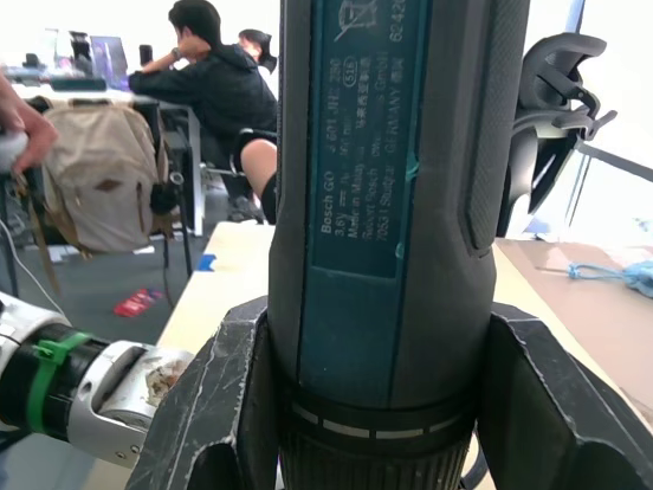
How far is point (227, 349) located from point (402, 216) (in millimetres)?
33

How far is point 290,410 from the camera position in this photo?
0.255 ft

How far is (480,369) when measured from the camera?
7.7cm

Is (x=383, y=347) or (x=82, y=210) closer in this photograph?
(x=383, y=347)

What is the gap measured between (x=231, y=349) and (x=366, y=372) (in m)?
0.021

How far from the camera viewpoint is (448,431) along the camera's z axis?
75 mm

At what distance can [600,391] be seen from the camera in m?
0.060

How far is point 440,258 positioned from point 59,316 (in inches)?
10.17

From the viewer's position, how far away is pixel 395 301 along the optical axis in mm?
65

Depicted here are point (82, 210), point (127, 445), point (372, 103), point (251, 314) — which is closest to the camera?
point (372, 103)

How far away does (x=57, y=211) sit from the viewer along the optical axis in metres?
1.252

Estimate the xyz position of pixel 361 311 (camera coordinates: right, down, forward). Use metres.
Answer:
(0.005, 0.010, 0.066)

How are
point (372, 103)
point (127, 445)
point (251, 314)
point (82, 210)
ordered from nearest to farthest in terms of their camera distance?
point (372, 103) → point (251, 314) → point (127, 445) → point (82, 210)

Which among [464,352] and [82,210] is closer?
[464,352]

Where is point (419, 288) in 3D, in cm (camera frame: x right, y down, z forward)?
(1.3, 0.6, 6.4)

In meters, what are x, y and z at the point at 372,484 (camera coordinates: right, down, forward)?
(0.008, 0.040, 0.076)

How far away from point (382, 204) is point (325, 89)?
0.66 inches

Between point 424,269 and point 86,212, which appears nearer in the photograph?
point 424,269

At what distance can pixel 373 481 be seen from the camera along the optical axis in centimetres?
7.5

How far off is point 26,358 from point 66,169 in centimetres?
109.2

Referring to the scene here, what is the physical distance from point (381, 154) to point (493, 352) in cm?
3.9

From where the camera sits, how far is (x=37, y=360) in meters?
0.233

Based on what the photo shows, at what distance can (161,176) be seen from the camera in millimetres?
1359
